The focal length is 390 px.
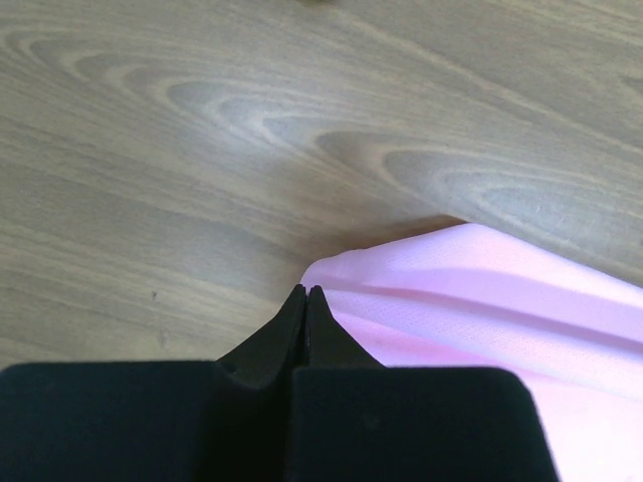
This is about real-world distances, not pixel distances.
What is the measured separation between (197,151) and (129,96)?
0.042 meters

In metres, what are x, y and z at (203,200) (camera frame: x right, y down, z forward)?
(-0.063, -0.024, 0.204)

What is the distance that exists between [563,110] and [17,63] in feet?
0.893

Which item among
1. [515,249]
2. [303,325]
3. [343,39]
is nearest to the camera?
[303,325]

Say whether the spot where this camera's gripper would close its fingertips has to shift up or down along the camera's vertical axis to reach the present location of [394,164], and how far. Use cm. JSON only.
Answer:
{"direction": "up", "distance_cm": 5.9}

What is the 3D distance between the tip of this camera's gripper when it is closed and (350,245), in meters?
0.067

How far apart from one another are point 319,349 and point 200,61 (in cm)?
16.5

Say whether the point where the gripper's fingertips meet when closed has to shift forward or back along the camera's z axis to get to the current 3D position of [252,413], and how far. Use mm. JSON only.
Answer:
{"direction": "back", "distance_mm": 101}

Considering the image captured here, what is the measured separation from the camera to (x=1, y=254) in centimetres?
20.7

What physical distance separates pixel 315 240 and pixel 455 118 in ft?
0.312

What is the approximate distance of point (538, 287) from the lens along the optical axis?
8.34 inches

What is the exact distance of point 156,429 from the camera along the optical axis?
0.100 feet

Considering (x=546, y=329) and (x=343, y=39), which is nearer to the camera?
(x=343, y=39)

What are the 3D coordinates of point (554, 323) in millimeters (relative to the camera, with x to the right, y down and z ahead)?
(126, 42, 214)

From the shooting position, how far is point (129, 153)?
0.198 meters

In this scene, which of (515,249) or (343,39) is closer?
(343,39)

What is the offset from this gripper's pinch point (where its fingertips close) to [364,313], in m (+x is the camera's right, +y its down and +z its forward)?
(0.026, 0.019, 0.055)

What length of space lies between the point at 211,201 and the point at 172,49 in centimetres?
7.5

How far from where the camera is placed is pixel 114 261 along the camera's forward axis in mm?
210

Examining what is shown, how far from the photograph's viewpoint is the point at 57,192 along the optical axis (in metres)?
0.201

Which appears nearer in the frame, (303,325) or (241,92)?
(303,325)

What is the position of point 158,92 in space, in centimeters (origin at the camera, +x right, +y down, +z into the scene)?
(-8.2, -7.6, 19.3)

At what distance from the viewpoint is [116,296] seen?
214 mm

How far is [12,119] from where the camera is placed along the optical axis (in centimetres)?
19.4

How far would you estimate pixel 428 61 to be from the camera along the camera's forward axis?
19.3 centimetres

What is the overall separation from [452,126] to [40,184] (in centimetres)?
21.4

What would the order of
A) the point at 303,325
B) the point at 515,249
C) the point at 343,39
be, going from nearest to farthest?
the point at 303,325
the point at 343,39
the point at 515,249
